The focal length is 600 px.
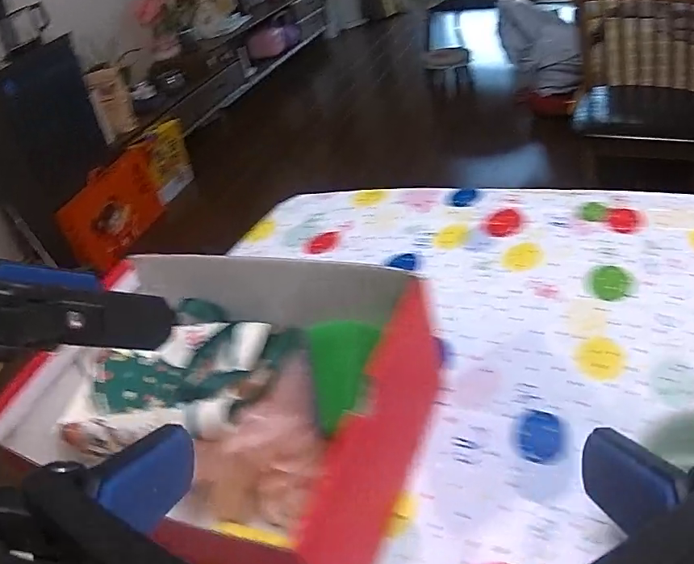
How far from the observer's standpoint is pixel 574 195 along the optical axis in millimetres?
616

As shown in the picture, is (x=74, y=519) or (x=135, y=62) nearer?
(x=74, y=519)

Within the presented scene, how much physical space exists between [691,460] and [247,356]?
29.3 centimetres

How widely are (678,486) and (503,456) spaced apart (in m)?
0.311

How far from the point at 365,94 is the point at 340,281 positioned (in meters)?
2.939

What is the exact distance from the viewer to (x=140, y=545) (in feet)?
0.237

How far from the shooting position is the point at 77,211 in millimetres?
2094

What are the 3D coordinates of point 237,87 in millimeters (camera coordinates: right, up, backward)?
(-626, 1091, -3241)

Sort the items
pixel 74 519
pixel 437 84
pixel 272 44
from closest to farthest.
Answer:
pixel 74 519, pixel 437 84, pixel 272 44

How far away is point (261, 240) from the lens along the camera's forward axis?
687mm

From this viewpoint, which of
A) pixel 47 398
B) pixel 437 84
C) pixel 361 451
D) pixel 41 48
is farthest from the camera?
pixel 437 84

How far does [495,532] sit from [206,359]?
0.728 ft

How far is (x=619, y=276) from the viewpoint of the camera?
498 mm

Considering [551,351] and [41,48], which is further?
[41,48]

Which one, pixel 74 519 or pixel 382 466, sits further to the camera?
pixel 382 466

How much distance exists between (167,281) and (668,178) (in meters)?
1.741

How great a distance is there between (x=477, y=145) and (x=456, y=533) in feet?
7.262

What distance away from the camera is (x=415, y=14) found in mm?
4498

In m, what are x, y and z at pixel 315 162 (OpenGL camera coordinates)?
(-0.142, 0.518, -2.591)

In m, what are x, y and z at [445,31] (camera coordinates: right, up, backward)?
(0.599, 1.574, -3.512)

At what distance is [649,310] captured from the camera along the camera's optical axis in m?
0.456

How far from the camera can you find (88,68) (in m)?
2.547

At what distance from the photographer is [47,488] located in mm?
86
